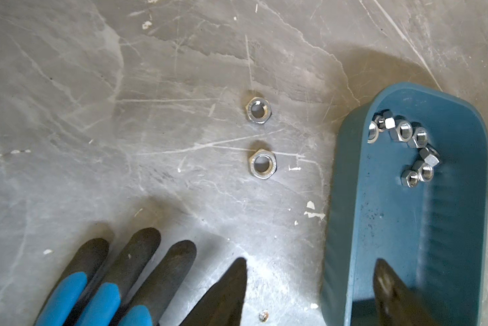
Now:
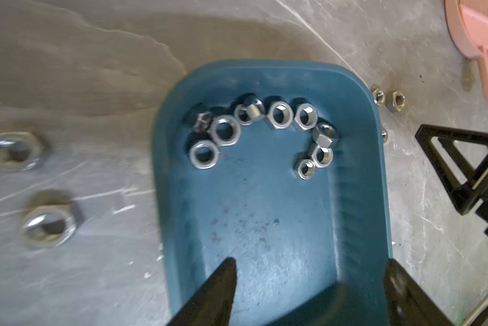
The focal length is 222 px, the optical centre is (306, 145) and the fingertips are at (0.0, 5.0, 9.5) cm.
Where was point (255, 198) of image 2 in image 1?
[371, 190]
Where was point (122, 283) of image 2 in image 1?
[281, 222]
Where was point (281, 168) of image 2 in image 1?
[391, 173]
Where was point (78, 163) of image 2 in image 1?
[280, 128]
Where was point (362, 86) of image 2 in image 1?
[483, 125]
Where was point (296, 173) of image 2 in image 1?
[402, 180]
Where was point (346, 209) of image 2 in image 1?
[435, 224]
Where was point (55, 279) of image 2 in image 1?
[249, 203]
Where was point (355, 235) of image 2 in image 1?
[442, 249]
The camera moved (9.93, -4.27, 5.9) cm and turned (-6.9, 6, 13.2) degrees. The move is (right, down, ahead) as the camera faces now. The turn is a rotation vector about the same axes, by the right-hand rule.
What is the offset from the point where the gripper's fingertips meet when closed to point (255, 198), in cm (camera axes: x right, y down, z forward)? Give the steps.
Match in image 1: (371, 190)
Lens distortion: small
Corrected for the turn = (371, 190) rotated by (6.9, -6, -13.2) degrees = (351, 149)
Parallax in x = 351 - 255 = 96 px
Pixels from centre = 351 - 306 = 45 px
Depth = (focal length · move right - pixels from centre · move ahead) / parallax = (222 · 9.93 - 45 · 5.9) / 96 = (2204.46 - 265.5) / 96 = 1938.96 / 96 = 20.2 cm
Right of the camera ≈ -4.6 cm
Down from the camera ≈ 4.5 cm
Offset = (right, down, depth) - fingertips = (-4.6, 4.5, 20.2) - (0.0, 5.0, 9.5) = (-4.6, -0.5, 10.7) cm
Would closing now pinch that exact spot? no
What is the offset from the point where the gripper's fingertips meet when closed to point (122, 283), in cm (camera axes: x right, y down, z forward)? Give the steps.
Match in image 1: (281, 222)
Lens distortion: small
Corrected for the turn = (281, 222) rotated by (6.9, -6, -13.2) degrees = (274, 200)
Parallax in x = 274 - 122 = 152 px
Pixels from centre = 274 - 306 = -32 px
Depth = (focal length · move right - pixels from centre · move ahead) / parallax = (222 · 9.93 - (-32) · 5.9) / 152 = (2204.46 - (-188.8)) / 152 = 2393.26 / 152 = 15.7 cm
Right of the camera ≈ -13.1 cm
Down from the camera ≈ 9.2 cm
Offset = (right, down, depth) - fingertips = (-13.1, 9.2, 15.7) - (0.0, 5.0, 9.5) = (-13.1, 4.2, 6.2) cm
Would closing now pinch that exact spot? no
